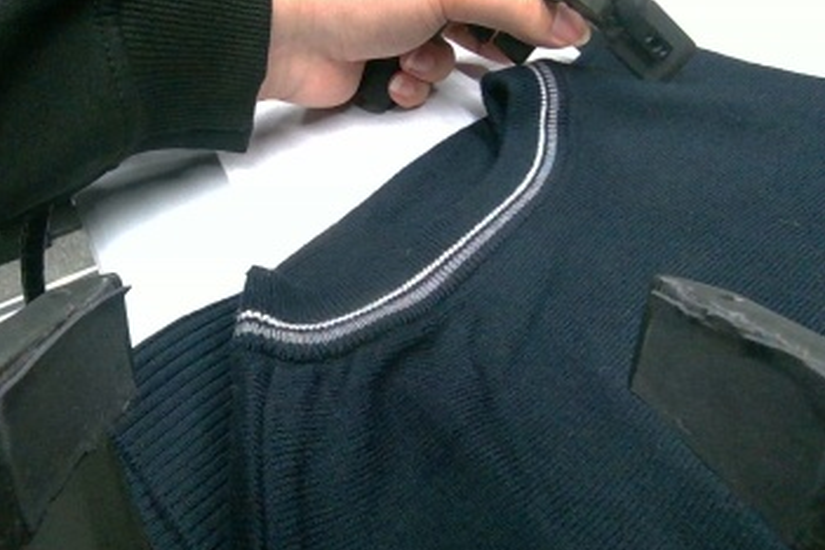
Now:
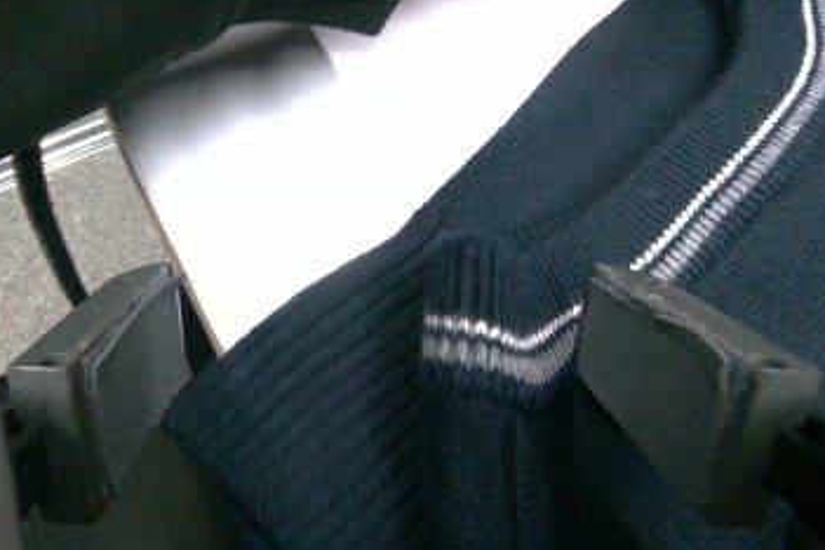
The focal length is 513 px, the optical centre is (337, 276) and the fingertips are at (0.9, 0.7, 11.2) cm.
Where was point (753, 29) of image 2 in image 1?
[503, 157]
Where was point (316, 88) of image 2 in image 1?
[213, 191]
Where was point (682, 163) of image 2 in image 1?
[433, 238]
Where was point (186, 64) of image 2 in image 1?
[130, 179]
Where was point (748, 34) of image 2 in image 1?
[499, 160]
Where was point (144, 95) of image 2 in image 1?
[101, 199]
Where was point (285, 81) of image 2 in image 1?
[193, 187]
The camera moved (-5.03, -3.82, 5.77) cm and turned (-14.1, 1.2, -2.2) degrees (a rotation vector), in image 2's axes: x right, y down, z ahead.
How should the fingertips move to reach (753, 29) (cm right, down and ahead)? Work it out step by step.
In image 1: (503, 157)
Lens distortion: small
Without the rotation = (503, 157) rotated by (14.1, -1.2, 2.2) degrees = (513, 21)
Disparity in x = 513 - 753 = -240 px
Pixels from centre = 513 - 337 = 176 px
Depth = (focal length × move right - pixels from centre × move ahead) / disparity = (513 × (-5.03) - 176 × 5.77) / (-240) = (-2580.39 - 1015.52) / (-240) = -3595.91 / (-240) = 15.0 cm
Right of the camera ≈ 12.3 cm
Down from the camera ≈ -7.3 cm
From the fingertips = (right, down, depth) - fingertips = (12.3, -7.3, 15.0) - (0.9, 0.7, 11.2) = (11.4, -8.0, 3.8) cm
Would the fingertips close on that exact spot? no
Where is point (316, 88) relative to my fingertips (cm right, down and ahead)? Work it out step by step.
In image 1: (213, 191)
Lens distortion: small
Without the rotation = (213, 191) rotated by (14.1, -1.2, 2.2) degrees = (198, 46)
Disparity in x = 198 - 316 = -118 px
Pixels from centre = 198 - 337 = -139 px
Depth = (focal length × move right - pixels from centre × move ahead) / disparity = (513 × (-5.03) - (-139) × 5.77) / (-118) = (-2580.39 - (-802.03)) / (-118) = -1778.36 / (-118) = 15.1 cm
Right of the camera = (x - centre x) × depth / focal length = (316 - 337) × 15.1 / 513 = -0.6 cm
Down from the camera = (y - centre y) × depth / focal length = (88 - 276) × 15.1 / 513 = -5.5 cm
From the fingertips = (right, down, depth) - fingertips = (-0.6, -5.5, 15.1) - (0.9, 0.7, 11.2) = (-1.5, -6.2, 3.9) cm
Would the fingertips close on that exact spot? no
